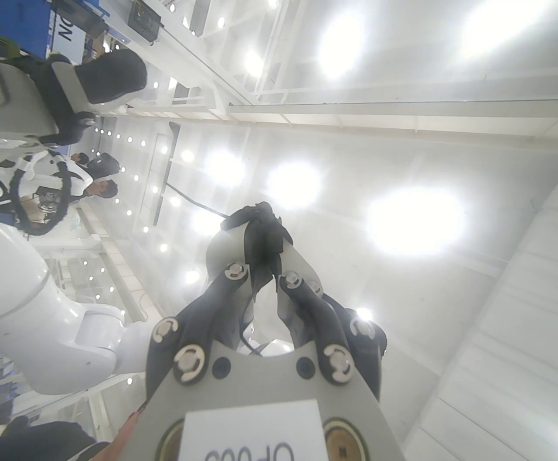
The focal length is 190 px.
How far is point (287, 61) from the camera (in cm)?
470.4
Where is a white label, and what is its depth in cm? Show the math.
Position in the image: (250, 429)
Opposite edges: (182, 430), (322, 430)
Span in the image = 322 − 182 = 140 px
Physical span ≈ 3.4 cm
Distance from the camera = focal length × physical span / span in the image = 190 × 3.4 / 140 = 4.6 cm
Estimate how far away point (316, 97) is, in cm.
452.0
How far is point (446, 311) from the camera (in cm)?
419.9
